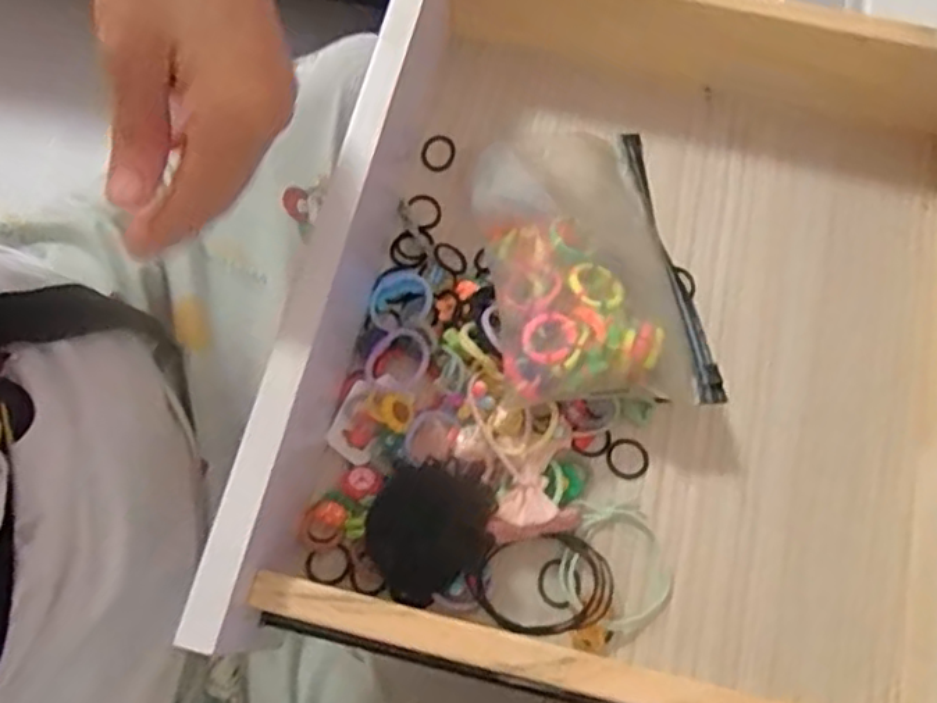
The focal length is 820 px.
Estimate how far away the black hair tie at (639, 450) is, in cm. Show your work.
Endpoints: (605, 458), (649, 458)
True size ≈ 2.2 cm
Size in the image = 649 - 605 = 44 px
Distance from the camera = focal length × true size / size in the image = 820 × 2.2 / 44 = 41.0 cm
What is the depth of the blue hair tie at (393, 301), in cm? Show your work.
Endpoints: (369, 299), (433, 299)
True size ≈ 3.3 cm
Size in the image = 433 - 369 = 64 px
Distance from the camera = focal length × true size / size in the image = 820 × 3.3 / 64 = 42.3 cm
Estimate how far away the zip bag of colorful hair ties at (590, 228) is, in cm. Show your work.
Endpoints: (562, 132), (617, 389)
True size ≈ 13.4 cm
Size in the image = √((617 - 562)² + (389 - 132)²) = 263 px
Distance from the camera = focal length × true size / size in the image = 820 × 13.4 / 263 = 41.8 cm
